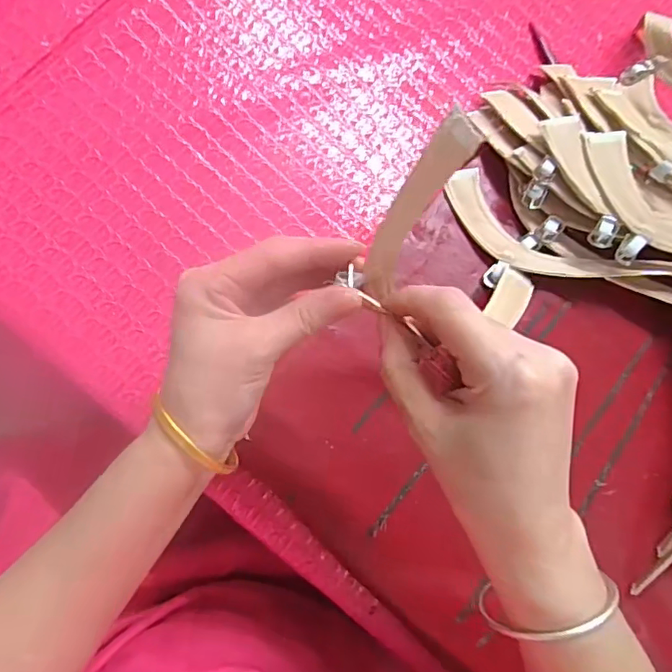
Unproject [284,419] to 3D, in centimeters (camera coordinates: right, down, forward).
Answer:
(-3.6, 5.4, 32.4)

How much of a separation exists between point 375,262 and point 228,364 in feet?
0.255

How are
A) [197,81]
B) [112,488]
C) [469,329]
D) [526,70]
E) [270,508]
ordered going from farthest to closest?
[526,70] → [197,81] → [270,508] → [112,488] → [469,329]

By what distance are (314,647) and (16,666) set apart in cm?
21.0

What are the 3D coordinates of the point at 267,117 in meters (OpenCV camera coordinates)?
(-0.054, -0.162, 0.377)

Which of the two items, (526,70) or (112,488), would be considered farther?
(526,70)

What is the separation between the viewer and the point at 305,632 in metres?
0.372

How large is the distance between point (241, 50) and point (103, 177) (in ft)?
0.469

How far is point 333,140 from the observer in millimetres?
388

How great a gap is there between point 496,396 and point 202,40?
34.2 cm

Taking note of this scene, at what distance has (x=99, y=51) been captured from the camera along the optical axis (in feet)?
1.153

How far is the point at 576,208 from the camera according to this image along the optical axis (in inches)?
14.22

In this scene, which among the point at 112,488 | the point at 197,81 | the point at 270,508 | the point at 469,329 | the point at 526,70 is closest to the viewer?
the point at 469,329

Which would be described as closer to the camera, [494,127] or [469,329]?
[469,329]

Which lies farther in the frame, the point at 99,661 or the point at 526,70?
the point at 526,70

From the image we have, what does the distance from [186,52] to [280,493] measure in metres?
0.323

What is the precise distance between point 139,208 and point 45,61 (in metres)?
0.126

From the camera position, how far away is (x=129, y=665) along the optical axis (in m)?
0.342

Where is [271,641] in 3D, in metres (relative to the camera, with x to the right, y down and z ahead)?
(-0.049, 0.219, 0.359)

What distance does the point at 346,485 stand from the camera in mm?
329

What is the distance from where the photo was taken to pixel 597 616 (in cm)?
21.9

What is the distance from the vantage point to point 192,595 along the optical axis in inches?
15.21

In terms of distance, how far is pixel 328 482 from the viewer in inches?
12.94
